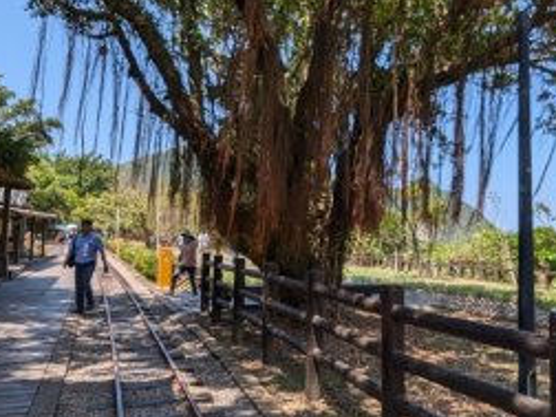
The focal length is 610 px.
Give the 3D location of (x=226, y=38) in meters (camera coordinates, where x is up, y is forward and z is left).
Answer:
(1.53, 5.51, 0.45)

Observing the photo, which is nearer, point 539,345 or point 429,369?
point 539,345

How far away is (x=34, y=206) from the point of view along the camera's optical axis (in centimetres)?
3432

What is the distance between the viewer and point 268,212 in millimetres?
6076

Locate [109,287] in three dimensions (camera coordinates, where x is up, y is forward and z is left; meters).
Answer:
(-2.10, 17.21, 4.47)

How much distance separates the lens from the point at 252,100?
551 cm

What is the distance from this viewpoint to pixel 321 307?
205 inches

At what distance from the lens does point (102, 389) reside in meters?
5.73

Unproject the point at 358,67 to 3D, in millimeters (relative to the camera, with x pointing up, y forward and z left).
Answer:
(1247, 5306, -720)

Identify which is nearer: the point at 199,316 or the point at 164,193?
the point at 164,193

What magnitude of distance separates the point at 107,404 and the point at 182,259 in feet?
32.7

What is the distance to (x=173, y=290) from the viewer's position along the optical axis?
610 inches

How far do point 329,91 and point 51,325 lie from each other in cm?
624

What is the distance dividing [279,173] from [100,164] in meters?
2.04

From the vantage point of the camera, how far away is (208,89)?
639 centimetres

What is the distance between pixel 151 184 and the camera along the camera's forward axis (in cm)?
648

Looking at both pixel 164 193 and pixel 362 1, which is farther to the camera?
pixel 164 193

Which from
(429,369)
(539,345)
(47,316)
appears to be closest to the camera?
(539,345)

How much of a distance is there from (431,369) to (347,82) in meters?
2.85

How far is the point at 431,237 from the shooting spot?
226 inches

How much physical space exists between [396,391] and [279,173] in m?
2.60

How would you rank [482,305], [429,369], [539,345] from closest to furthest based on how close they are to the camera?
1. [539,345]
2. [429,369]
3. [482,305]

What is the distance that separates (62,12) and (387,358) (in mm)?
4826
